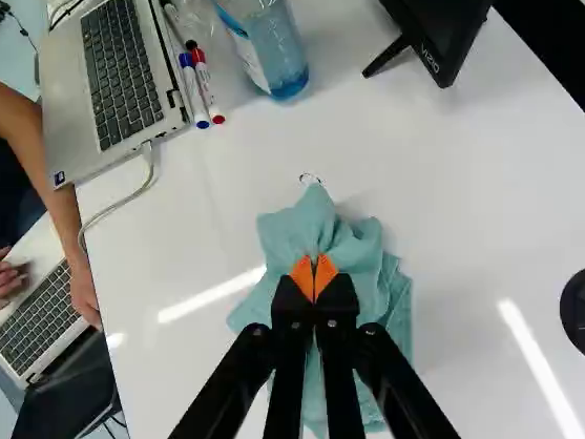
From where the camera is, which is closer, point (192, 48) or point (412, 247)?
point (412, 247)

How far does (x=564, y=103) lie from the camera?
23.6cm

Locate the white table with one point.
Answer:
(471, 197)

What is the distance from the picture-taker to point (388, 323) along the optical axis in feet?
0.748

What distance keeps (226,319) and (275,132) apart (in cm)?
22.5

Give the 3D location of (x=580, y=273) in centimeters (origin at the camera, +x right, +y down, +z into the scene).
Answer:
(26.4, 5.0, 20.4)

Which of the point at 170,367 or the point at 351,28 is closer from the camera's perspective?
the point at 170,367

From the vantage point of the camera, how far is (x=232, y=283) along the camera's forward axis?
28.6 cm

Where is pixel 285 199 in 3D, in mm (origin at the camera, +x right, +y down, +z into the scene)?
(-8, -24, 293)

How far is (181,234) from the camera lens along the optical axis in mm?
316

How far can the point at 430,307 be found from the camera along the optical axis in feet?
0.760

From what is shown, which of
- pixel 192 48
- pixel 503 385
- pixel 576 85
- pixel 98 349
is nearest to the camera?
pixel 503 385

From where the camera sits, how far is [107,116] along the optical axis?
370 millimetres

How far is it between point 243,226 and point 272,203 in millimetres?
44

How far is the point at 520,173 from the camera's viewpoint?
0.768 feet

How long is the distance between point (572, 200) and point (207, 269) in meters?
0.385

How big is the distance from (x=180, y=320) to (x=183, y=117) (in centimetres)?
25.5

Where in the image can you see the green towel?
(370, 270)

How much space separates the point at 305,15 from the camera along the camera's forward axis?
342 mm
